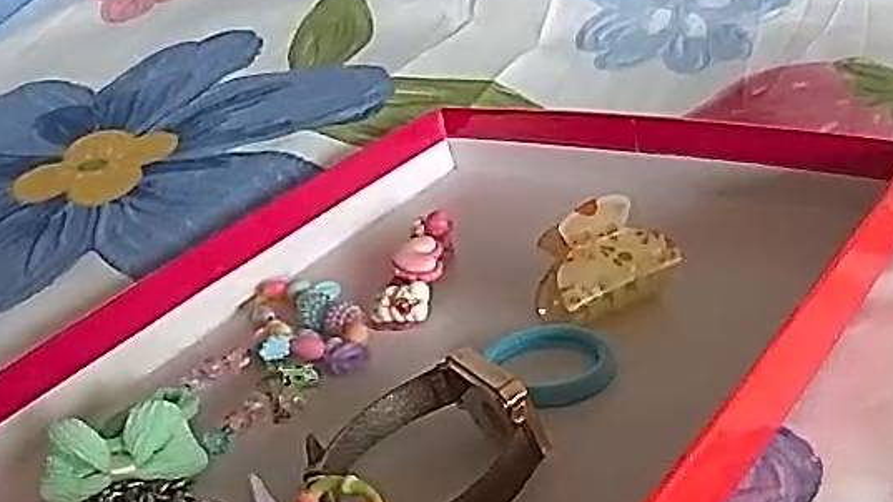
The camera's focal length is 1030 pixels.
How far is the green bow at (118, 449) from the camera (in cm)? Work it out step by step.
True size ≈ 4.3 cm
Endpoints: (44, 467), (193, 432)
Size in pixels = √((193 - 44)² + (467 - 432)²) = 153 px
Distance = focal length · true size / size in pixels = 1030 · 4.3 / 153 = 28.9 cm
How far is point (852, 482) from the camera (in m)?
0.225
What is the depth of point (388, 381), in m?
0.311
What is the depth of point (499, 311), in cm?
32.9
